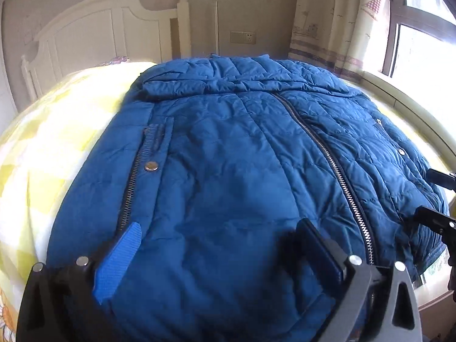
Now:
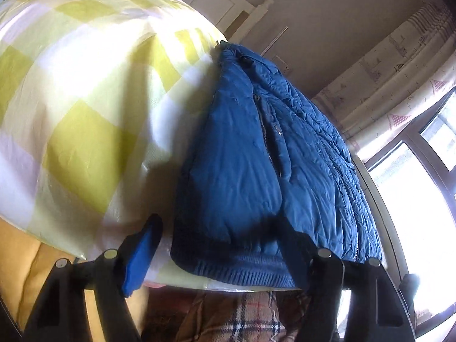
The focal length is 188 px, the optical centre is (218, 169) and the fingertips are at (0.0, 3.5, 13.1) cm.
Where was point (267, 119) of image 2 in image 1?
[140, 158]
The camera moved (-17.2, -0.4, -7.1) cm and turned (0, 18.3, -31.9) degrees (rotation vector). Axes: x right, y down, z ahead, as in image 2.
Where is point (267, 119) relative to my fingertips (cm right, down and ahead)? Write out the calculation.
In image 1: (140, 158)
Lens distortion: small
Corrected for the turn = (140, 158) rotated by (0, -18.3, 31.9) degrees = (82, 90)
Parallax in x = 82 - 267 = -185 px
Pixels from centre = 82 - 218 = -136 px
Depth = (focal length * move right - pixels from centre * move ahead) / parallax = (188 * (-17.2) - (-136) * (-7.1)) / (-185) = (-3233.6 - 965.6) / (-185) = -4199.2 / (-185) = 22.7 cm
Right of the camera: about 6.2 cm
Down from the camera: about -6.3 cm
From the fingertips = (right, down, depth) - fingertips = (6.2, -6.3, 22.7) - (0.0, 3.5, 13.1) = (6.2, -9.8, 9.6) cm
Is that point where the fingertips would close? no
